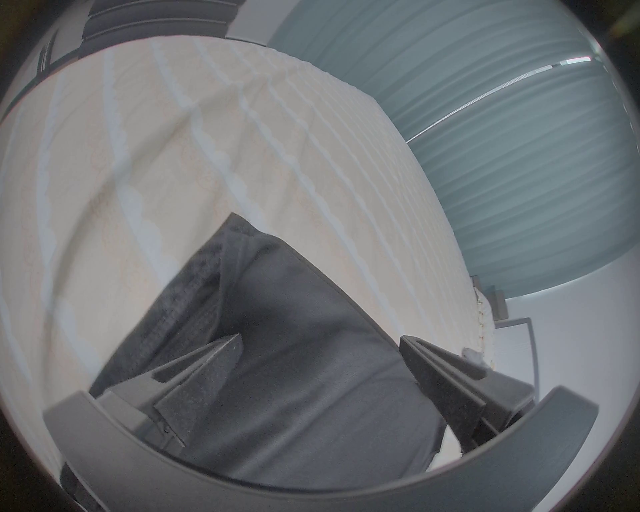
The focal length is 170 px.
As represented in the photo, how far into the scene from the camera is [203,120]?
11.8 centimetres

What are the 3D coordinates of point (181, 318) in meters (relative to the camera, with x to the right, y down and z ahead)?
(-0.075, 0.034, 0.076)

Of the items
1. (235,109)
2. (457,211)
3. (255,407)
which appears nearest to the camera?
(255,407)

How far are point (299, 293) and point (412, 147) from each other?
1.375m

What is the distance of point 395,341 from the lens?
0.203 m

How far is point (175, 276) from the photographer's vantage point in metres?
0.086

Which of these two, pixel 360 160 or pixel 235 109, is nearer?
pixel 235 109

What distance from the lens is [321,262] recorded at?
0.162 m

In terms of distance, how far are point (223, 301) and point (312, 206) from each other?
0.124m

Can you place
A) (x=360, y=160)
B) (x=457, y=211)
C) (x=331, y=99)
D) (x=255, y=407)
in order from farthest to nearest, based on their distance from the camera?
(x=457, y=211) > (x=331, y=99) > (x=360, y=160) > (x=255, y=407)

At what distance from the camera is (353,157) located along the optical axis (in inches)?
10.80

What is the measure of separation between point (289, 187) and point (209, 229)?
0.290ft

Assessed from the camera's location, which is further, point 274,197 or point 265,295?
point 274,197

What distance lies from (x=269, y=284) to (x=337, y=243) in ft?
0.300

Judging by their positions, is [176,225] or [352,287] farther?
[352,287]

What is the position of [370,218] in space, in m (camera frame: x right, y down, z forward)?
(0.076, -0.055, 0.245)

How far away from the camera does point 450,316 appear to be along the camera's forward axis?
0.410m

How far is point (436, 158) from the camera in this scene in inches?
38.03

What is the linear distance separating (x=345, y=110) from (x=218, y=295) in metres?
0.489

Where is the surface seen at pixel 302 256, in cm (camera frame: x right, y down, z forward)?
(-1.5, 0.1, 14.8)

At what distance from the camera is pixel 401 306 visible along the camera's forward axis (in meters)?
0.235

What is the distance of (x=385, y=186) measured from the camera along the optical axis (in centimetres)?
32.8

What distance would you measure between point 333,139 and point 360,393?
1.137 ft
